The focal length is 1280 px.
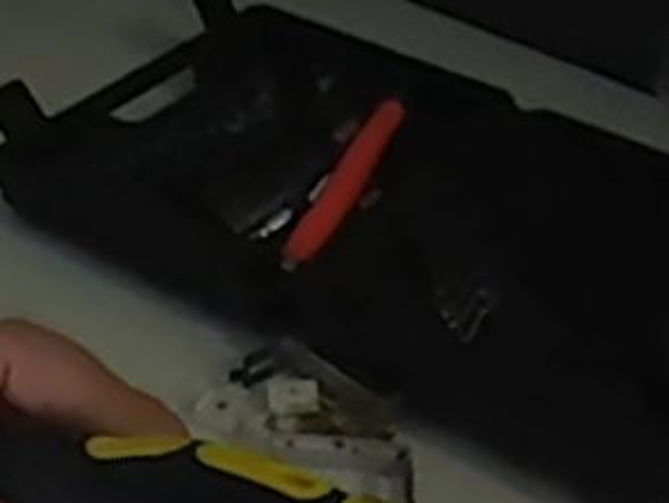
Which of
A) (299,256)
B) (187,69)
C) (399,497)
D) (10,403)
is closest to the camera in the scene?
(10,403)

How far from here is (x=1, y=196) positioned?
0.58m

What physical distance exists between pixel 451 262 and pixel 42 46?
0.32 metres

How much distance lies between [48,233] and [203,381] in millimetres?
119

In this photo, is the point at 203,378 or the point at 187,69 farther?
the point at 187,69

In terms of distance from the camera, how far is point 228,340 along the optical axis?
1.720ft

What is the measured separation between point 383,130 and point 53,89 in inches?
7.58

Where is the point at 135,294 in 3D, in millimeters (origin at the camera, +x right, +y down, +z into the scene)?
(-86, 19, 551)

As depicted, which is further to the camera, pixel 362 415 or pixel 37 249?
pixel 37 249

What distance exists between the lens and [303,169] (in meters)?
0.60

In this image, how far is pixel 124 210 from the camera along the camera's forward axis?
1.880 feet

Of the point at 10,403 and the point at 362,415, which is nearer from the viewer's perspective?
the point at 10,403

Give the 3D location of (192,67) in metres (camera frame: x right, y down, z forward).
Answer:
(-0.076, -0.097, 0.689)

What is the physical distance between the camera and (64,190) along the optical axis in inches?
22.71

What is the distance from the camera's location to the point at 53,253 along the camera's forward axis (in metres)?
0.57

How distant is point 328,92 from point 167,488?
43.2 centimetres

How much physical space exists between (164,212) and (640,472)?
23.6 centimetres

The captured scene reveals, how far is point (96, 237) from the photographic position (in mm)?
569

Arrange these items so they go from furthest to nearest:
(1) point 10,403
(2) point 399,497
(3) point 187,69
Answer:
(3) point 187,69
(2) point 399,497
(1) point 10,403

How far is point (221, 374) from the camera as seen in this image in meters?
0.51

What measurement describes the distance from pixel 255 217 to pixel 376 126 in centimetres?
9.3

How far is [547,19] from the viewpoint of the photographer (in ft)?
2.65

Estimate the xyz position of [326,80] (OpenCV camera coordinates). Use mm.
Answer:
(-4, -89, 679)
